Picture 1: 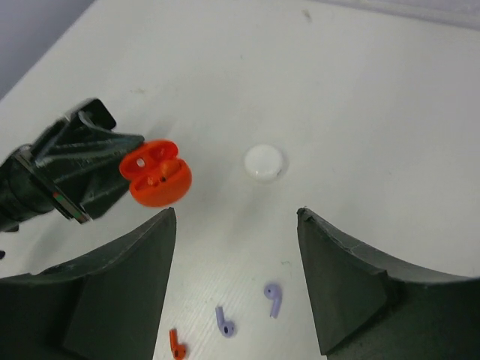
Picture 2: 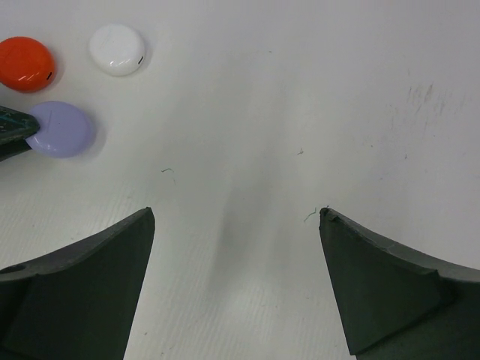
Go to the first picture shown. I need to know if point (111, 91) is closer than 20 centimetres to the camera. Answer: no
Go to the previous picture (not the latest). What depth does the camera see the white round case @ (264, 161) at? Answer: I'd estimate 35.1 centimetres.
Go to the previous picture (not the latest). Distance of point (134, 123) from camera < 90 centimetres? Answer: yes
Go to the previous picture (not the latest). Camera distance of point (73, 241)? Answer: 38.5 centimetres or so.
